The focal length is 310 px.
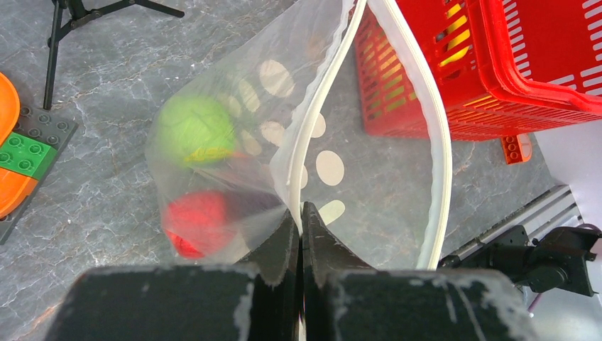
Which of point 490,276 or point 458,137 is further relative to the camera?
point 458,137

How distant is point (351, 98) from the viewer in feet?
1.489

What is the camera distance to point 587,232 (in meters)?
0.413

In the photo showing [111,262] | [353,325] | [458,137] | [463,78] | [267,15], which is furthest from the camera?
[458,137]

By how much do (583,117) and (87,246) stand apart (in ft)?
1.905

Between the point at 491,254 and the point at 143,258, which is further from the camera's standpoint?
the point at 491,254

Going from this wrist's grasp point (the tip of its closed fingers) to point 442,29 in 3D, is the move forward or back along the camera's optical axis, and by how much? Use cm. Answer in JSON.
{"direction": "forward", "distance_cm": 14.4}

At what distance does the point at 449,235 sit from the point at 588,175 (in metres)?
0.393

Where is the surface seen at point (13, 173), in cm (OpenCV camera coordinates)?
(-25.8, 0.2, 26.8)

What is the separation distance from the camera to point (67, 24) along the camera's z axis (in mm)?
312

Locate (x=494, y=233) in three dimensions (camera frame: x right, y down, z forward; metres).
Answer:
(0.334, 0.110, 0.540)

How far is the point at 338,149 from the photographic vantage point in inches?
17.25

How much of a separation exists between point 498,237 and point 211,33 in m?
0.564

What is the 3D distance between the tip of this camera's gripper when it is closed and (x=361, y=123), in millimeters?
330

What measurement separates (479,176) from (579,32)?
0.254 meters

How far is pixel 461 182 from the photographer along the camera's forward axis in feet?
1.740

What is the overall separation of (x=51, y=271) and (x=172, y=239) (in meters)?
0.108

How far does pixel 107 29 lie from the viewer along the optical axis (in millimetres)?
345

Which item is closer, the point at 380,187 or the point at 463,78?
the point at 463,78

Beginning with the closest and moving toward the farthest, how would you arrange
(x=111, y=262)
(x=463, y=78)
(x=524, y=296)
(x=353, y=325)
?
(x=353, y=325), (x=463, y=78), (x=111, y=262), (x=524, y=296)

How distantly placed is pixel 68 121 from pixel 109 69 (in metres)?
0.073

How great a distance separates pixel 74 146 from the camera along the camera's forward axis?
1.025 feet

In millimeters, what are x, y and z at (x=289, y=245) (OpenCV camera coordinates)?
(-5, 23, 94)

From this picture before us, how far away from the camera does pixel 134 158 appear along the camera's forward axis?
0.333 meters

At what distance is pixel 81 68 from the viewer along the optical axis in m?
0.327

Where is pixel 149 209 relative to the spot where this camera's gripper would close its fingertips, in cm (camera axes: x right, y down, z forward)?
(-16.7, 2.3, 18.0)

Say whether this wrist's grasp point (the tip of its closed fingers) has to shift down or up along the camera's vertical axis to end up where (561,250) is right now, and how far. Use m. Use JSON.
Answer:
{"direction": "down", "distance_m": 0.087}
